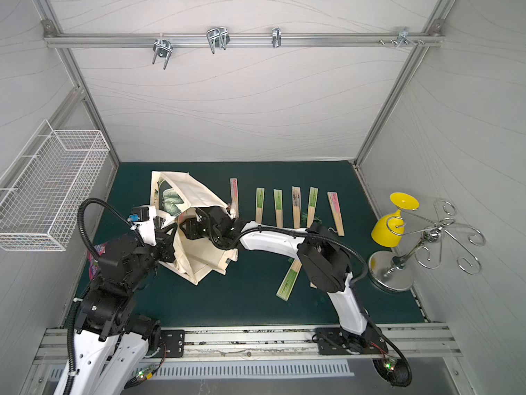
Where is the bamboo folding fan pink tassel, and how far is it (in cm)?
(295, 191), 112.4 cm
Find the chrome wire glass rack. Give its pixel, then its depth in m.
(398, 275), 0.880 m
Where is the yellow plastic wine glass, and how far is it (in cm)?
(388, 229), 68.7 cm
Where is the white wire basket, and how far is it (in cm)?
(70, 163), 79.3 cm
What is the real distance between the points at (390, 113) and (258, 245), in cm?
84.4
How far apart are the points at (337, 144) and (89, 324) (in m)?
1.154
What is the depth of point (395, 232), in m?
0.677
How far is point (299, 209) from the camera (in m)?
1.064
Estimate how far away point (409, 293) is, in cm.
85.7
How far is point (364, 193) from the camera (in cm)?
114.7
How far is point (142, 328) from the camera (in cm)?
65.2
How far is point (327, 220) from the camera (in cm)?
103.3
